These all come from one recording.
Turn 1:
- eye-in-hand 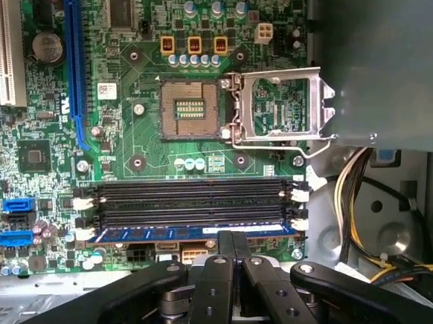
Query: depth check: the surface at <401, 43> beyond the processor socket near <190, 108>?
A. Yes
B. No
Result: B.
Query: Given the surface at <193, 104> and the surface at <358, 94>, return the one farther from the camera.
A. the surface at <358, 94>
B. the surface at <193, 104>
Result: B.
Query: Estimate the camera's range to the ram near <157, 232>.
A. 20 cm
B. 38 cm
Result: A.
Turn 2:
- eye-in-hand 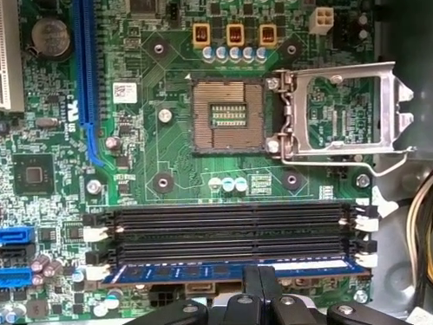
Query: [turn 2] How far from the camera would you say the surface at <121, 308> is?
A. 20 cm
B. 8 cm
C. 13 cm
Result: A.
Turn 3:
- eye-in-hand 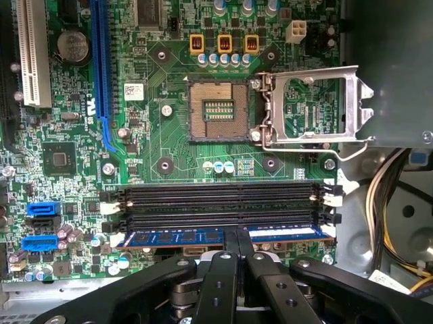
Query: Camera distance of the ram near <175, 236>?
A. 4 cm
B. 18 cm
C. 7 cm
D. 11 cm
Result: B.
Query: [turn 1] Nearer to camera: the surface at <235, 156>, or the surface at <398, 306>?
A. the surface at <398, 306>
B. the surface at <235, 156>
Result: A.
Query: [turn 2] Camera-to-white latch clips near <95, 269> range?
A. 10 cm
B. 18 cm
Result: B.
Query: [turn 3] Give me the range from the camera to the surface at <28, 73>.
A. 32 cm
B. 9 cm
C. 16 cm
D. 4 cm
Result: C.
